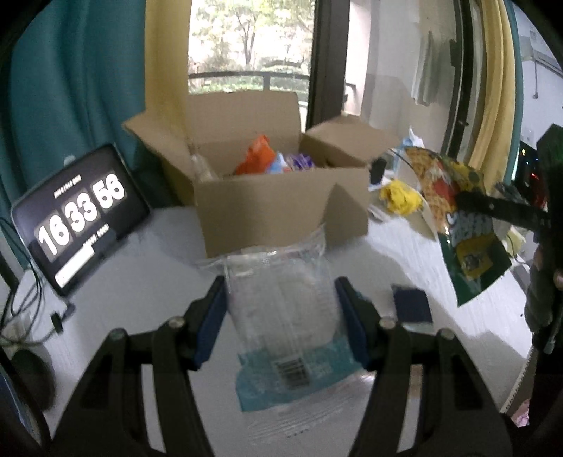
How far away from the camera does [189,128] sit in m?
0.39

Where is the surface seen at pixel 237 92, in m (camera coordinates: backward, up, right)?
(-0.413, 0.303, -0.095)

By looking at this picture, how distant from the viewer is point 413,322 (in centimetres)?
21.5

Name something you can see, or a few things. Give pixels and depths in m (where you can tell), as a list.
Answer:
- dark blue packet [410,308]: 0.235 m
- open cardboard box [267,207]: 0.267 m
- clear plastic snack pack [282,302]
- tablet clock [74,214]
- orange bag [255,158]: 0.294 m

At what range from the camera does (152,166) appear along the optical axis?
37.3 centimetres

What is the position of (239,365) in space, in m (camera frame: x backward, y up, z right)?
(-0.190, -0.146, -0.043)

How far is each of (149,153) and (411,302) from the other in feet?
1.68

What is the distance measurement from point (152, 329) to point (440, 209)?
0.33m

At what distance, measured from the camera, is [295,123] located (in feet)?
1.58

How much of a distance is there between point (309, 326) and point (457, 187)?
0.18 m

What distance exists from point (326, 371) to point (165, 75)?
454 millimetres

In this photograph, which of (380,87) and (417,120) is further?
(417,120)

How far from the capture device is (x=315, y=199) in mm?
290

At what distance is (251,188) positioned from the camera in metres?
0.25

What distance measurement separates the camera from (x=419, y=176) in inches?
6.69

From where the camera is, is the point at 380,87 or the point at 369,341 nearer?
the point at 369,341

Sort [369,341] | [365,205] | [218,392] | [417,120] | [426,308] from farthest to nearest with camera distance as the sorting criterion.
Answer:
[417,120]
[365,205]
[426,308]
[218,392]
[369,341]

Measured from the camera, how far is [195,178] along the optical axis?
233 mm
